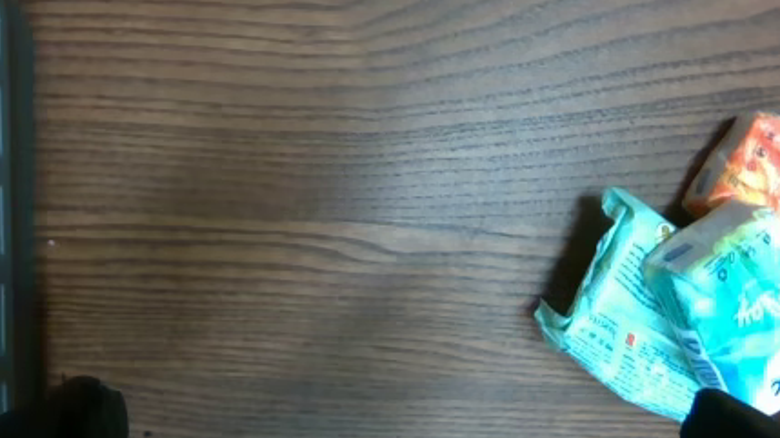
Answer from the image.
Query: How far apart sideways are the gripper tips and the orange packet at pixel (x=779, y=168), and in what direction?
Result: Estimate: 16.3 cm right.
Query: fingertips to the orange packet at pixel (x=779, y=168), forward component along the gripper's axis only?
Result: 16.2 cm from the fingertips.
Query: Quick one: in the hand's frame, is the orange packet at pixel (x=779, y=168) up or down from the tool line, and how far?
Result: Move 2.4 cm down.
